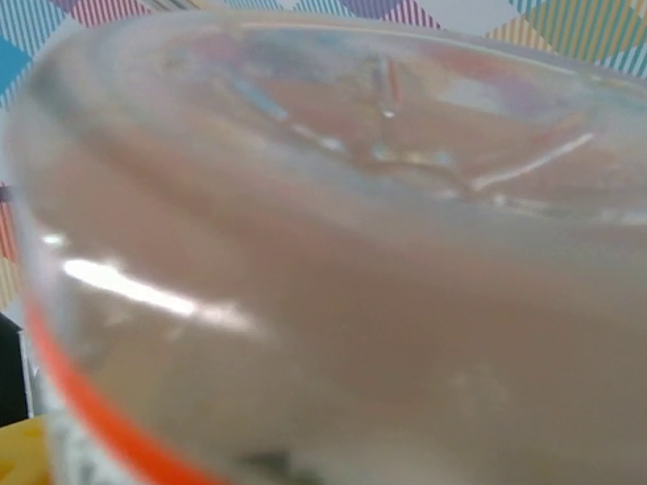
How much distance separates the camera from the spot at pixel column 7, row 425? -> About 194 mm.
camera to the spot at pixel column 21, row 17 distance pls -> About 702 mm.
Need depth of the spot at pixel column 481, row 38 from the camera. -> About 562 mm.
